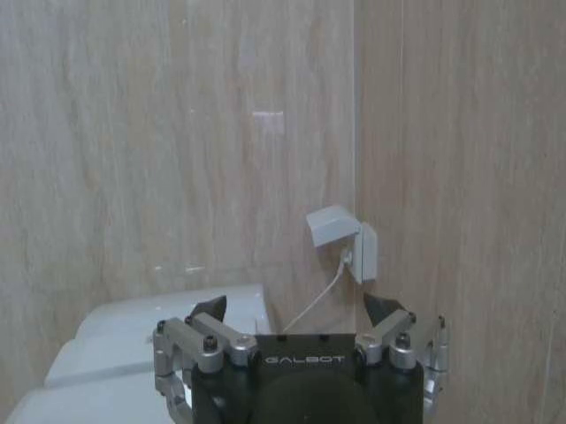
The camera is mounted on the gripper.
Prompt: the depth at the surface at (135, 397), in cm? A rough figure will do.
Response: Looks like 46 cm.

Prompt: What's the camera depth reading for the surface at (471, 302), in cm? A rough figure will do.
Response: It's roughly 39 cm from the lens.

Prompt: I want to know how far the surface at (277, 64) is from the camera. [cm] A rough figure will do.
Response: Depth: 73 cm.

Prompt: Can you tell how much farther the camera is from the surface at (70, 63) than from the surface at (446, 307), in cm? A rough figure will do.
Response: Depth difference is 24 cm.

Prompt: What's the distance from my viewpoint to the surface at (554, 203), in cm? A rough figure will do.
Response: The depth is 28 cm.

Prompt: what depth is the surface at (520, 177) at
[cm] A rough figure will do.
Response: Somewhere near 31 cm.

